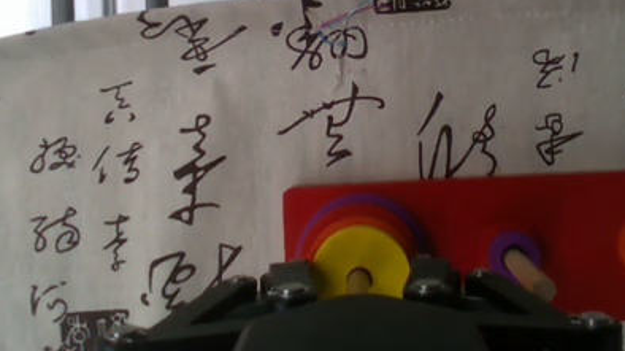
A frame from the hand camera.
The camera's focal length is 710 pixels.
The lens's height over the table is 0.306 metres.
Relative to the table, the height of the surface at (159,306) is 0.000 metres.
